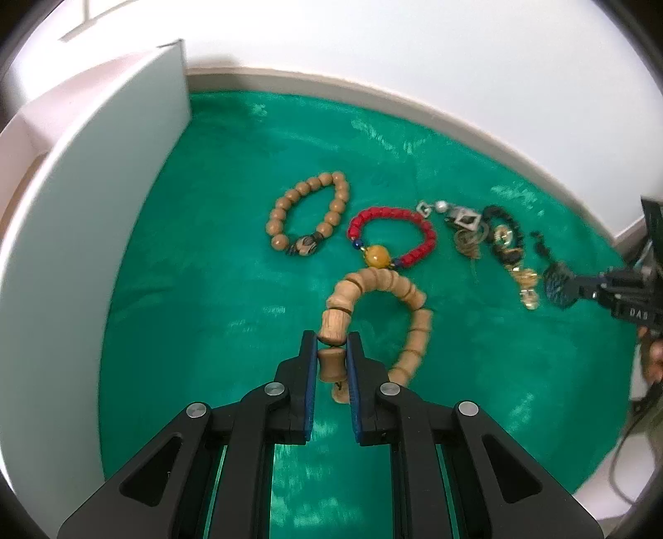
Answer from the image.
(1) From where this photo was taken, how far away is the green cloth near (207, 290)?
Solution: Around 15.6 cm.
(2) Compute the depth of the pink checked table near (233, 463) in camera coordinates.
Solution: I don't see any pink checked table in this image.
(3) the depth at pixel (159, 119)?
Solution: Roughly 14.9 cm.
